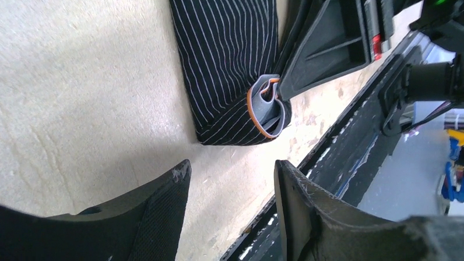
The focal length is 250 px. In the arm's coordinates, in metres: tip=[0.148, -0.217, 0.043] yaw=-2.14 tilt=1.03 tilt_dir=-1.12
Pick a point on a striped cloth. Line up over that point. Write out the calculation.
Striped cloth: pixel (224, 10)
Where the gripper would land: (202, 158)
Error right in the picture ≈ 0.011 m
Error up in the picture ≈ 0.104 m
Picture right, in the arm's axes = (cos(yaw), sin(yaw)) = (cos(-2.14), sin(-2.14)) = (-0.539, -0.842)
Picture up, in the arm's axes = (-sin(yaw), cos(yaw)) = (0.842, -0.539)
Move = error right × picture right + error up × picture up = 0.011 × (-0.539, -0.842) + 0.104 × (0.842, -0.539) = (0.082, -0.065) m
Target = tip + move = (0.148, -0.217) + (0.082, -0.065) = (0.230, -0.282) m
Distance to move = √(0.082² + (-0.065)²) = 0.105 m
Already lined up (within 0.02 m)? 0.105 ≥ 0.02, so no
